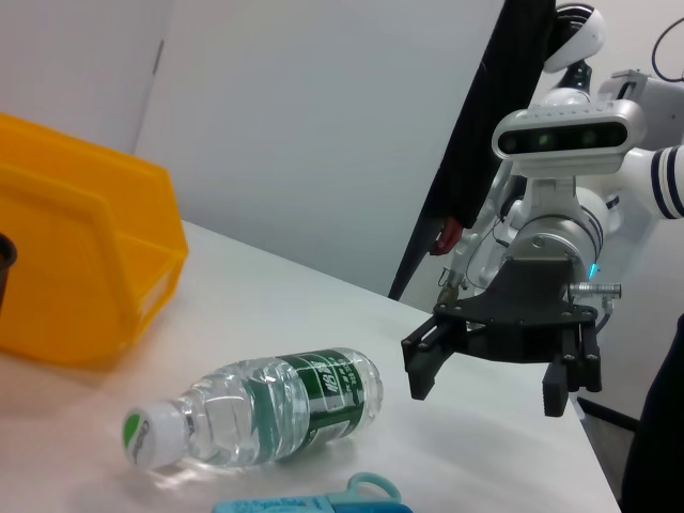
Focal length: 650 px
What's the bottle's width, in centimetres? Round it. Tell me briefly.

Probably around 6 cm.

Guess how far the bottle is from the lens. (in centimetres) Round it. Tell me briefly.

36 cm.

